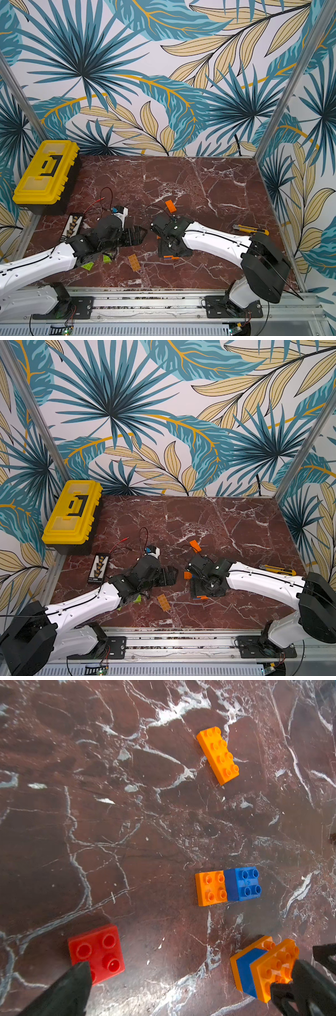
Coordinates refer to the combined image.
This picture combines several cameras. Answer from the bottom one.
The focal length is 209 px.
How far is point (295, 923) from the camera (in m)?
0.30
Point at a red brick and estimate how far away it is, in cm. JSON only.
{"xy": [96, 956], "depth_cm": 14.4}
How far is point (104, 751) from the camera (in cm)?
19.3
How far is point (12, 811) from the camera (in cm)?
14.9
